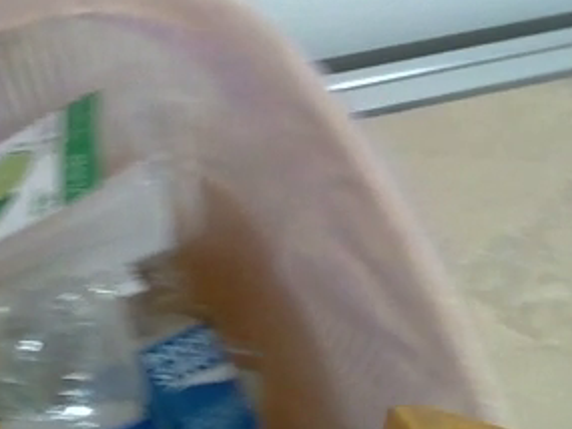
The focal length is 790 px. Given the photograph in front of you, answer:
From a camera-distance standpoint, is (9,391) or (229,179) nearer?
(9,391)

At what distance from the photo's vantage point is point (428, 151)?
0.586 m

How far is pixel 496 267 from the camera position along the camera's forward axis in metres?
0.544

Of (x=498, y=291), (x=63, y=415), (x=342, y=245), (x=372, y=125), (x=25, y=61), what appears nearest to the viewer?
(x=63, y=415)

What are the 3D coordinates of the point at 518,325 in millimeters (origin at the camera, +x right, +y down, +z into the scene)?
(146, 70, 525)

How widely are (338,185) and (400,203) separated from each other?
32mm

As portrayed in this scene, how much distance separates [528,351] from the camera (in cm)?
51.8

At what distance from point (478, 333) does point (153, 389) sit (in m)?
0.306

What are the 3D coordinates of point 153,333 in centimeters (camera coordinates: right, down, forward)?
(-4.9, 4.3, 28.5)

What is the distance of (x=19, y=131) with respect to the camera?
0.978 ft

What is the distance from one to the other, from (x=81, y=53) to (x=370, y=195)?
0.128m

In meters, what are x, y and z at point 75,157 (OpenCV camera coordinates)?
(-0.076, -0.021, 0.275)

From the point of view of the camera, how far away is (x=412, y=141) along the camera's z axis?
0.589m

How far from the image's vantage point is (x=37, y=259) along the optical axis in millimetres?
266

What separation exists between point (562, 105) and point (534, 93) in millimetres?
22

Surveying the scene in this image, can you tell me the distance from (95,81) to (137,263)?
7.6 centimetres

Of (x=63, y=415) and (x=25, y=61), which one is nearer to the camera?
(x=63, y=415)

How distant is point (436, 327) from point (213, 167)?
0.448ft

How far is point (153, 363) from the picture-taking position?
273mm

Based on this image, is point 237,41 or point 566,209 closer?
point 237,41

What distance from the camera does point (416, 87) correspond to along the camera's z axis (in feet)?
2.024

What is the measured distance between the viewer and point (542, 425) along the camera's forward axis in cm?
49.6

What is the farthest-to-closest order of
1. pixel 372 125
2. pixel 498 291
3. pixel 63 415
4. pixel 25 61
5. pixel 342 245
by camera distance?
pixel 372 125 → pixel 498 291 → pixel 25 61 → pixel 342 245 → pixel 63 415
